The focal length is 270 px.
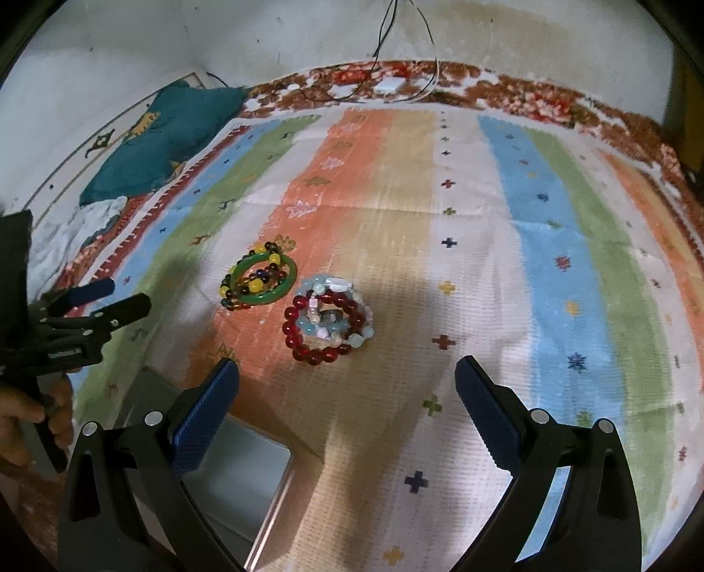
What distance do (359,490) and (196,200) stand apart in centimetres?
51.0

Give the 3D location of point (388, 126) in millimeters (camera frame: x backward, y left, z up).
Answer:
(-483, -78, 333)

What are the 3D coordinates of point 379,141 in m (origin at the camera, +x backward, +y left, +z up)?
(-0.447, -0.052, 0.272)

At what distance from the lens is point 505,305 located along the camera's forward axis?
221 mm

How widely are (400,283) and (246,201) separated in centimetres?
28.2

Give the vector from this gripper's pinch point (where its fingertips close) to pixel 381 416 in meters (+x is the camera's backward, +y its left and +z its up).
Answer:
(-0.055, -0.022, -0.059)

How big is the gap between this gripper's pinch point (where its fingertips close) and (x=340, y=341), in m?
0.095

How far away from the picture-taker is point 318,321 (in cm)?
23.2

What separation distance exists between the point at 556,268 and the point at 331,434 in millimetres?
279

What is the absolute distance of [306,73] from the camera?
0.782 m

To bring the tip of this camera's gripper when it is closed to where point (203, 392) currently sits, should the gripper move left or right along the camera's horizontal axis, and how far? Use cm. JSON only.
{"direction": "left", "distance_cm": 5.1}

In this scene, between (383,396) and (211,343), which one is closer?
(383,396)

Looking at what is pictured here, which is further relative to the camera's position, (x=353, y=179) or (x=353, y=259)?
(x=353, y=179)

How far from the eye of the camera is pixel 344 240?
303 mm

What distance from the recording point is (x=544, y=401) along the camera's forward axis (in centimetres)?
16.2

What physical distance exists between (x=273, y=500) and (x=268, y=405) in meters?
0.107

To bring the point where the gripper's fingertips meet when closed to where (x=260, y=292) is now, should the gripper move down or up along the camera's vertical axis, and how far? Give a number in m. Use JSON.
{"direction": "up", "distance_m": 0.032}

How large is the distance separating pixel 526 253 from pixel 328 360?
233mm

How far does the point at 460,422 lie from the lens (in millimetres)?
166

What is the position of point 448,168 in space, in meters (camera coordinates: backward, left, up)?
(-0.367, -0.150, 0.183)

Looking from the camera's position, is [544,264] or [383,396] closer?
[383,396]

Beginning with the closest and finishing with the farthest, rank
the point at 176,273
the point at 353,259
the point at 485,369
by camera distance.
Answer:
the point at 485,369 → the point at 353,259 → the point at 176,273

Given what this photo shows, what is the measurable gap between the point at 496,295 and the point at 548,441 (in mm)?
199

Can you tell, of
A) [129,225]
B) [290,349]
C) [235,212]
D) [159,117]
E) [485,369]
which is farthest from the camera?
[159,117]

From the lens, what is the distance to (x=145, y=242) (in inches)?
15.23

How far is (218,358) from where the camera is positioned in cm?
23.3

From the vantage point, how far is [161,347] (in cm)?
24.4
